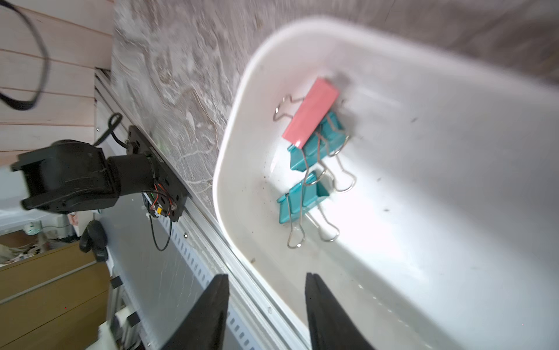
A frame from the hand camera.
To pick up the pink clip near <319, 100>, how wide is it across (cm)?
about 1.9 cm
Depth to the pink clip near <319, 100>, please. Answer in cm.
about 14.3 cm
